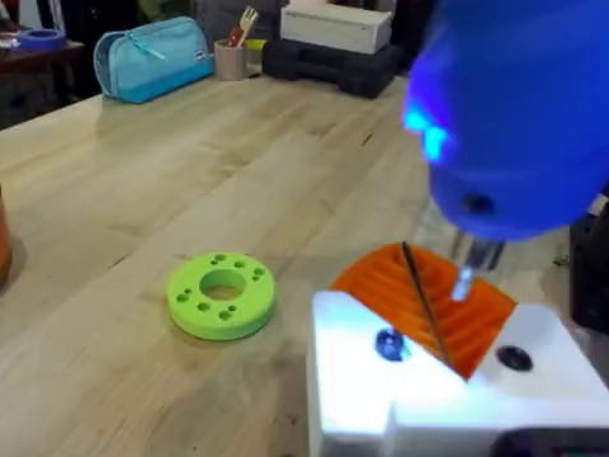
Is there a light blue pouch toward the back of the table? Yes, there is
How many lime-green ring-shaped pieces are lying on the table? Just one
The table at pixel (x=118, y=165) — depth (m)? Format: JSON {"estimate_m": 0.564}
Could you work out the distance between the green disc at pixel (x=222, y=293) and the table at pixel (x=118, y=165) (m)? Format: JSON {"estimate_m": 0.270}
What's the camera's distance to the green disc at pixel (x=222, y=293) (m)? Format: JSON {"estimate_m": 0.392}
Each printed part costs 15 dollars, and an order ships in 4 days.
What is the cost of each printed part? Each printed part costs 15 dollars.
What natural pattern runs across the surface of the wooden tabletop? Grain
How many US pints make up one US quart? Two pints
Estimate the camera's range to the spot at pixel (x=272, y=93). [m] Format: JSON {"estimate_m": 0.818}
